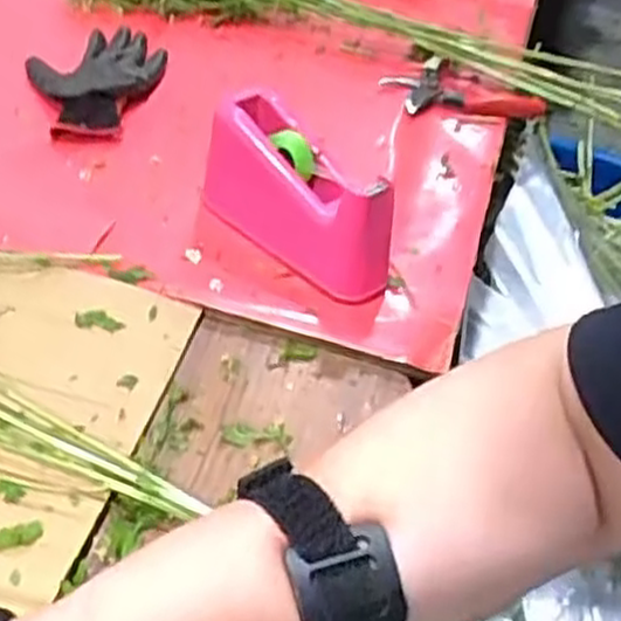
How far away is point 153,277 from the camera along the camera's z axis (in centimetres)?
76.8

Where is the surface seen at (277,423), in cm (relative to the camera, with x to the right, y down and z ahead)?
(-2.6, 8.9, 69.8)

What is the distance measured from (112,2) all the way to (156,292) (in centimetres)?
51.7

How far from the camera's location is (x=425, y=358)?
0.767 metres

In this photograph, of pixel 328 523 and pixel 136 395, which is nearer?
pixel 328 523

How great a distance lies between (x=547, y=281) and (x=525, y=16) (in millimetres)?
519

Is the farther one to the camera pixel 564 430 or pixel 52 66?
pixel 52 66

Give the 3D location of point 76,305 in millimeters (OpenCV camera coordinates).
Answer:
(-197, -4, 749)

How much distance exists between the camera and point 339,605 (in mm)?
285

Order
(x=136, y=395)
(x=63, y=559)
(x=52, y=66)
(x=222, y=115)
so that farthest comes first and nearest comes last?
1. (x=52, y=66)
2. (x=222, y=115)
3. (x=136, y=395)
4. (x=63, y=559)

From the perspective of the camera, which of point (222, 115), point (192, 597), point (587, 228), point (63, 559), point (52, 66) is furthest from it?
point (587, 228)

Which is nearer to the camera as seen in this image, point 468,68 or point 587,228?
point 468,68

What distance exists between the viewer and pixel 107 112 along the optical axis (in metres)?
0.918

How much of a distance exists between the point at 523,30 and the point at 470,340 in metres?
0.639

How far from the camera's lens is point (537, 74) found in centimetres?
109.1

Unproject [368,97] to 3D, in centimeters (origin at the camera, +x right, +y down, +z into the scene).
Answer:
(7.2, -26.1, 109.9)

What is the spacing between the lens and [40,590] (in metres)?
0.569

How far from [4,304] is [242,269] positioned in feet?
0.704

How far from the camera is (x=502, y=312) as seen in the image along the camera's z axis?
44.29 inches

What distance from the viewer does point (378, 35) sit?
3.689 feet

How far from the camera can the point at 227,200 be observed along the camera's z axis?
2.720ft

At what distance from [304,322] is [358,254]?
2.94 inches

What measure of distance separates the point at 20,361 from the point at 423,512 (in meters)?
0.487
